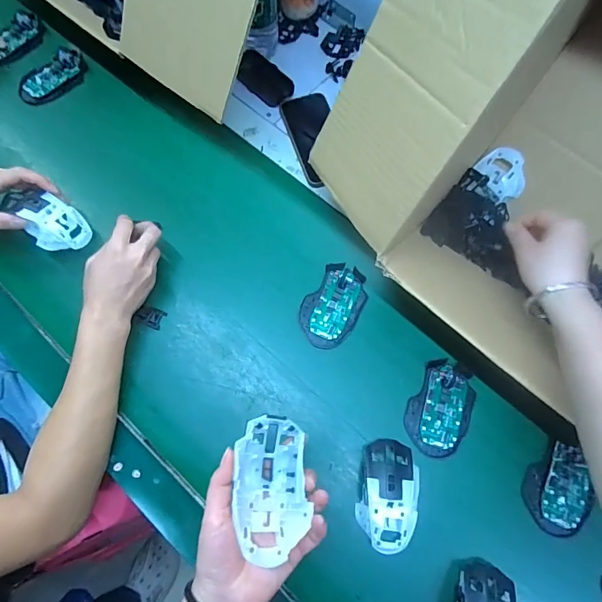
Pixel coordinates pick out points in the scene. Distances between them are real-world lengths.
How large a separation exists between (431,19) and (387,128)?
9.6 centimetres

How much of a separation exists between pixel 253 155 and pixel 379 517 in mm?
525

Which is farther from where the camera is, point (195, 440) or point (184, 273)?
point (184, 273)

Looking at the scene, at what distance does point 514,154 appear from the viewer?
0.508 metres

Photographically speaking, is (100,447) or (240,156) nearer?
(100,447)

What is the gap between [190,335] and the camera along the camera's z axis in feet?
1.776

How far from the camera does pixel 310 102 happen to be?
658 mm

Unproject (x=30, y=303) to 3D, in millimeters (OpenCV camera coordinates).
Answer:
(-372, 3, 560)

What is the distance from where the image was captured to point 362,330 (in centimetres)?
54.3

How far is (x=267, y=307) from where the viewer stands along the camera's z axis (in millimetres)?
559

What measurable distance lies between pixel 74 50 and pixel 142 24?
0.843 ft

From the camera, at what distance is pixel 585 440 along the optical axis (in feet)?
1.087

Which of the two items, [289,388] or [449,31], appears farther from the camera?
[289,388]

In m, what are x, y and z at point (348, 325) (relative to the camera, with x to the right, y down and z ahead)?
(0.064, 0.032, 0.542)

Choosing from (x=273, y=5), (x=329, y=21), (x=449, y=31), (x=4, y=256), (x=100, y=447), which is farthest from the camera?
(x=329, y=21)

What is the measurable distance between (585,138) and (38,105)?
802 millimetres

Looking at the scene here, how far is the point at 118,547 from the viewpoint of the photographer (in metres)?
1.062

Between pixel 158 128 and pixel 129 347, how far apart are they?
1.180 feet

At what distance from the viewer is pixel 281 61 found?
698 mm

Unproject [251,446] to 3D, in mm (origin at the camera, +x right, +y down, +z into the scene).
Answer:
(-45, 133, 373)

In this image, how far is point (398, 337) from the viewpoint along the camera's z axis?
540 mm

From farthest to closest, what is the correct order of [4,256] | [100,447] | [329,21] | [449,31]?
[329,21]
[4,256]
[100,447]
[449,31]

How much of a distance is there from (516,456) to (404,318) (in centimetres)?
21.0
